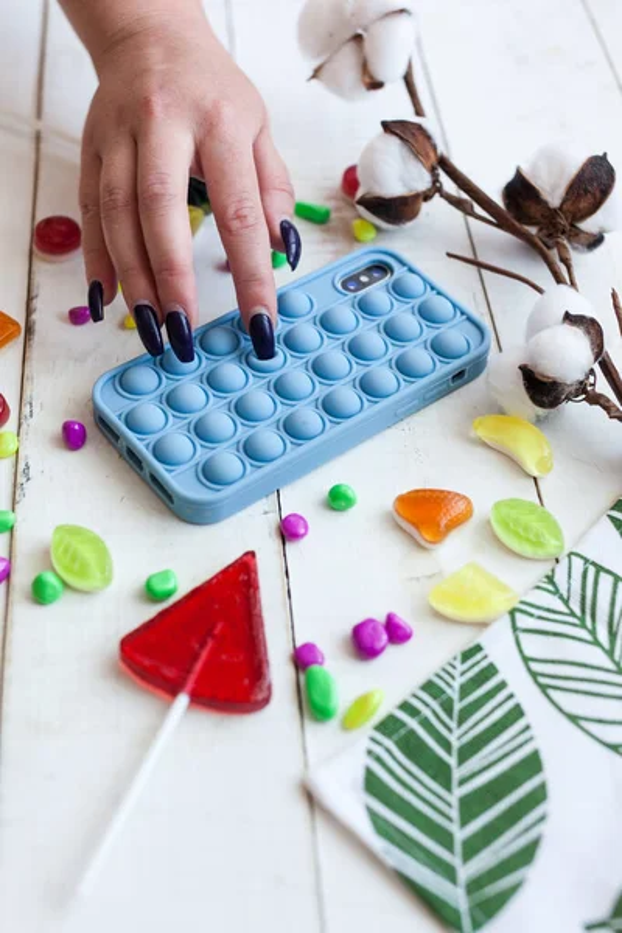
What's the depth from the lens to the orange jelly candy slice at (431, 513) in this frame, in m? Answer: ~0.549 m.
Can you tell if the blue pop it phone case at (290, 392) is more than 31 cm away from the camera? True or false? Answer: True.
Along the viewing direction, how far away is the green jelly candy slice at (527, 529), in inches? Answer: ~21.6 in.
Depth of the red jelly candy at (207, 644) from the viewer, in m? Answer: ~0.505 m.
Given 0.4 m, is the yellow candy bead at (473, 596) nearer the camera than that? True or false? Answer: False.
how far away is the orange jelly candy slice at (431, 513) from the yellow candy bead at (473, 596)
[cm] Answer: ~3.6 cm.
